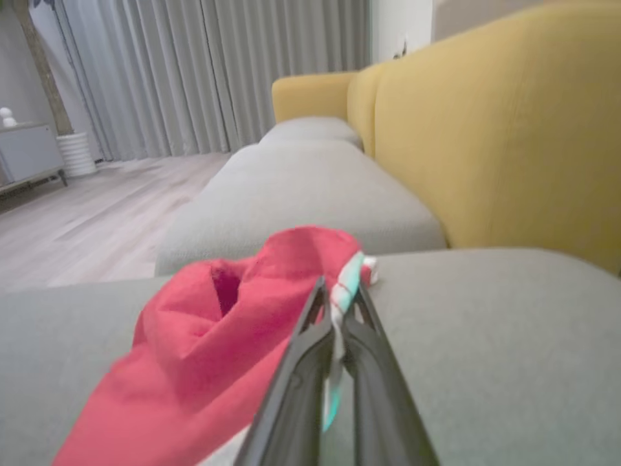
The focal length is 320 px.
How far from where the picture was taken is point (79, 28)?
10.461 feet

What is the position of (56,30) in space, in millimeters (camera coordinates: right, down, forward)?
(-2358, -1879, 3175)

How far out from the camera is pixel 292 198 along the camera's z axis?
26.83 inches

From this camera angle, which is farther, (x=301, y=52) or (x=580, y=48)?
(x=301, y=52)

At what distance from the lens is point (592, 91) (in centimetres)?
41.5

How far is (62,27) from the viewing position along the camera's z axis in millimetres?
3176

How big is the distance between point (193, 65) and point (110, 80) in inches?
32.95

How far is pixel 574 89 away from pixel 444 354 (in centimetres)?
43.3

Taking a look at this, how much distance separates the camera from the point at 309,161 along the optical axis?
3.255 feet

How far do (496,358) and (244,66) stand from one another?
3.618 metres

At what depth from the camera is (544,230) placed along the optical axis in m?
0.498

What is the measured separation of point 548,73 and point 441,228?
31.1 centimetres

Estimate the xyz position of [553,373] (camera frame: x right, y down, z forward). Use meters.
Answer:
(0.177, 0.102, 0.208)

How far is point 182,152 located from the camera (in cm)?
362.9

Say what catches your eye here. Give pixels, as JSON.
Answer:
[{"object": "red cloth", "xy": [214, 336]}]

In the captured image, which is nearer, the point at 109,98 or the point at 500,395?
the point at 500,395

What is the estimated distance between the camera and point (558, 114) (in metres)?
0.430

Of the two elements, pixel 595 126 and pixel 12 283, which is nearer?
pixel 595 126
